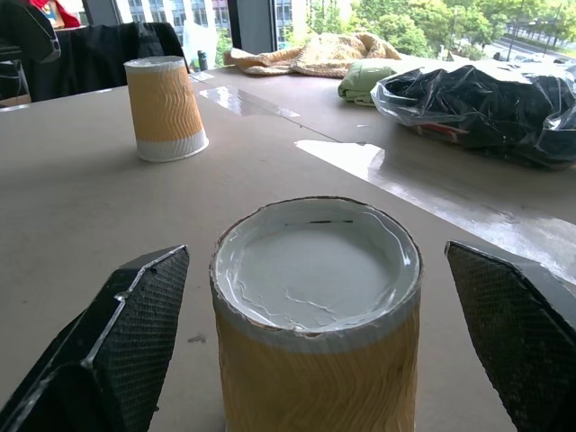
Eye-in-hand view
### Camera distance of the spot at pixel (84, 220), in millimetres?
about 270 mm

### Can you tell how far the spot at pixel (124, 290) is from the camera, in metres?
about 0.068 m

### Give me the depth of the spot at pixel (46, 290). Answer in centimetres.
about 20.8 cm

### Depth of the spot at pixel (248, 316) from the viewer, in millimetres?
about 75 mm

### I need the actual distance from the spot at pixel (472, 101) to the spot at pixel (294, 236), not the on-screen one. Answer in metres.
about 0.276 m

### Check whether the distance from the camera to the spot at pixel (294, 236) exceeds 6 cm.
yes

